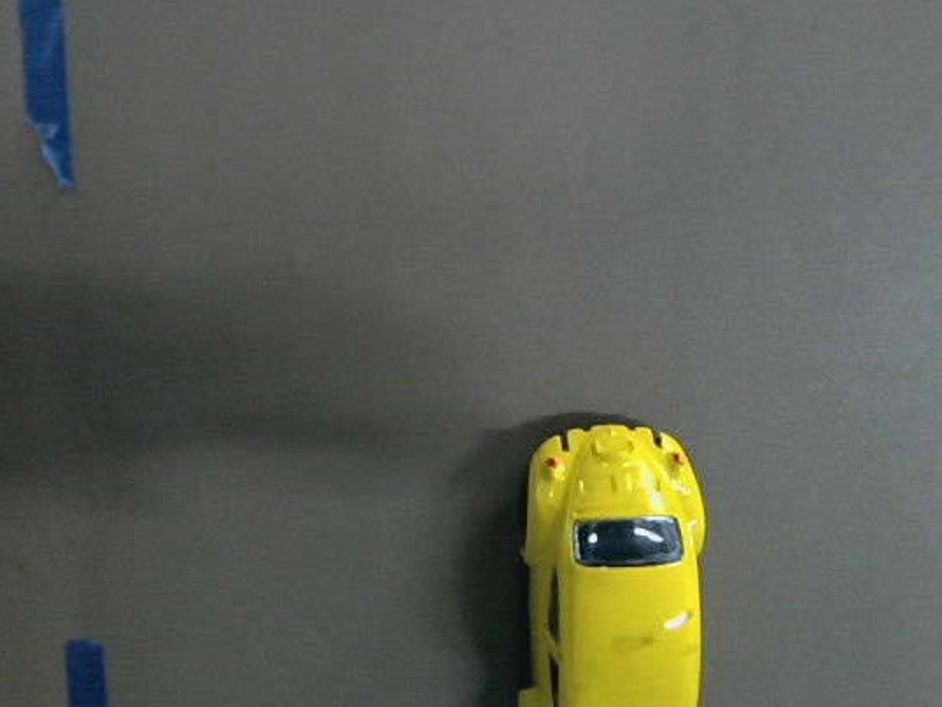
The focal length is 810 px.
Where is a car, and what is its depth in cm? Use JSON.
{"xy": [615, 541], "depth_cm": 19.5}
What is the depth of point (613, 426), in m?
0.217
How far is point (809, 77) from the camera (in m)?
0.217
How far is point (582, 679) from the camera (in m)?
0.191
